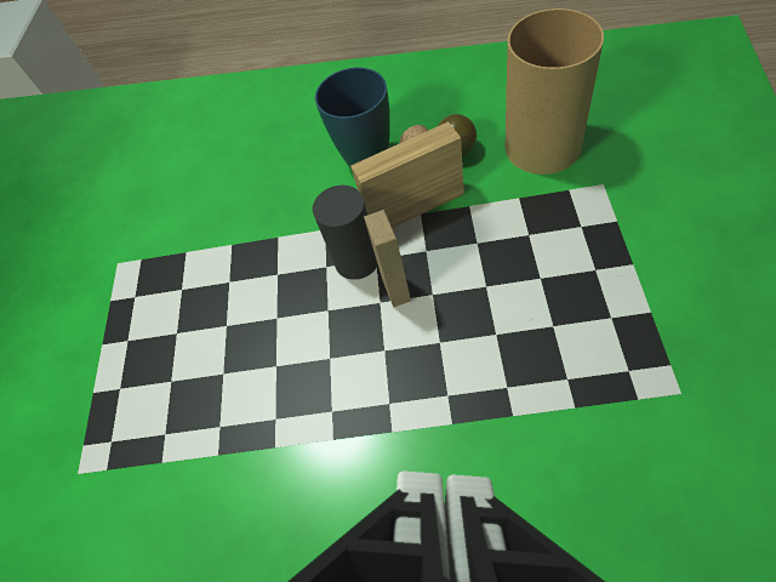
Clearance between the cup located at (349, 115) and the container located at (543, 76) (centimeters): 10.3
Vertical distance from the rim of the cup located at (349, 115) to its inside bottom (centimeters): 8.2
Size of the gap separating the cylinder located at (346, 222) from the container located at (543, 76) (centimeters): 15.5
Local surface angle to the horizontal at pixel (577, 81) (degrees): 89
